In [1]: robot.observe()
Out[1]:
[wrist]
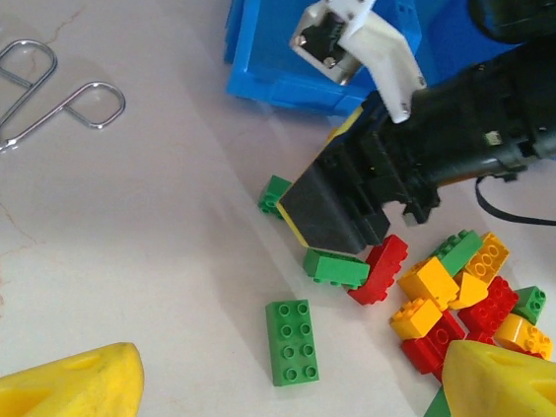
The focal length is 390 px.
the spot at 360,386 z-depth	32.3 cm.
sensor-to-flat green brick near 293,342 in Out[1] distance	30.0 cm.
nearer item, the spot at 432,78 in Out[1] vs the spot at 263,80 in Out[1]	The spot at 263,80 in Out[1].
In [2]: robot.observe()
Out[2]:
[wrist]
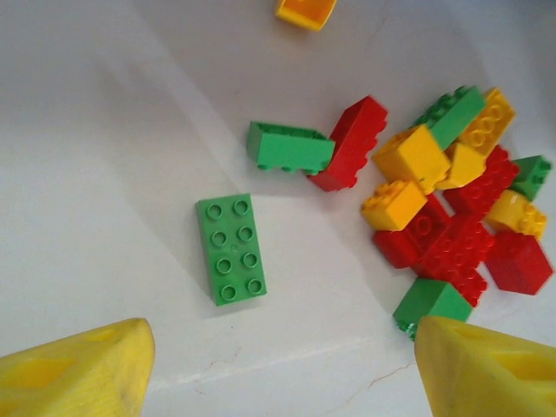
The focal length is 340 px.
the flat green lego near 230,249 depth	20.2 cm.
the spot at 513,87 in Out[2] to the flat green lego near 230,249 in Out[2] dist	31.2 cm.
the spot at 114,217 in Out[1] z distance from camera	31.1 cm.
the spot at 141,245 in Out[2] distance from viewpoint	20.4 cm.
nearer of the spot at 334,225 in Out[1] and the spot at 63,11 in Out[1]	The spot at 334,225 in Out[1].
